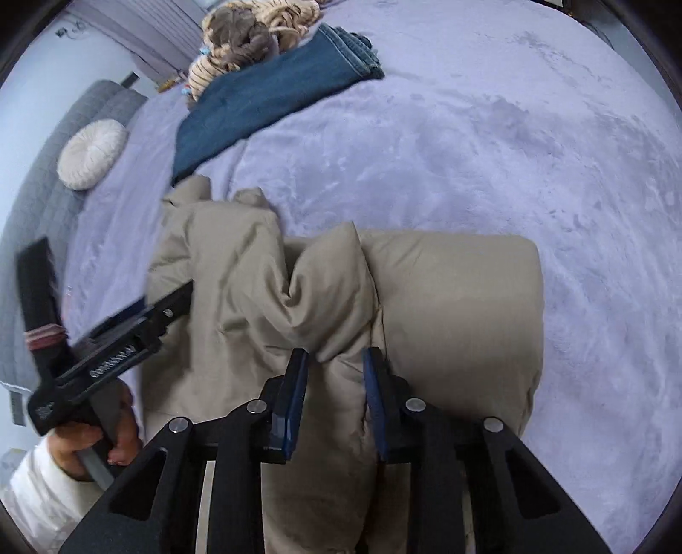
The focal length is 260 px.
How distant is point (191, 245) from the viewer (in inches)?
7.09

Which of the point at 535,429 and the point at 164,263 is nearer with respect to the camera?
the point at 535,429

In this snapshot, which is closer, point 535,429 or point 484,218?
point 535,429

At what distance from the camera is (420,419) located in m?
0.069

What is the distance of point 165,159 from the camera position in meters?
0.471

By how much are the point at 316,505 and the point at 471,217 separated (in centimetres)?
22.1

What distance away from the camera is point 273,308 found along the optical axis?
4.89 inches

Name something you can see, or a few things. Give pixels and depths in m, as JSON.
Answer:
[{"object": "jacket", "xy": [452, 290], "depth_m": 0.132}]

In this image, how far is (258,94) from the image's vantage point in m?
0.368

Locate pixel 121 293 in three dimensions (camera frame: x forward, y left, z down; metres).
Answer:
(0.406, 0.429, 0.005)

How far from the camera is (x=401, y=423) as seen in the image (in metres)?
0.072

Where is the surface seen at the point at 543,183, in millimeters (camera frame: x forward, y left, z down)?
(149, -171, -88)

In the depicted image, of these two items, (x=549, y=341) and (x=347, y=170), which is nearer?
(x=549, y=341)

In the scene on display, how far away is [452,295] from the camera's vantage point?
13.1cm

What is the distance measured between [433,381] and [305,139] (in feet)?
0.880

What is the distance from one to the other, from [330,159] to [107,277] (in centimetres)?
58.3

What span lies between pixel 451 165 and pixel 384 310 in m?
0.138

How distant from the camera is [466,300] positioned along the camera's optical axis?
0.417 feet
